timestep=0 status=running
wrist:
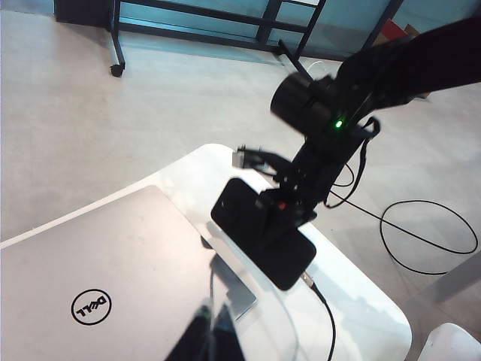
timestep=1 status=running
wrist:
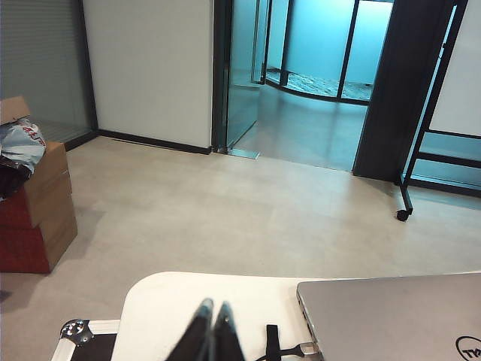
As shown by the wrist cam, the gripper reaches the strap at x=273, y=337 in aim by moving down.
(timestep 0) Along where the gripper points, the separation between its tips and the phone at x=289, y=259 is 28.2 cm.
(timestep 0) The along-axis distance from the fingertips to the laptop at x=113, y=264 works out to 24.6 cm.
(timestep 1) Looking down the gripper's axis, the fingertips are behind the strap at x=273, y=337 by 17.7 cm.
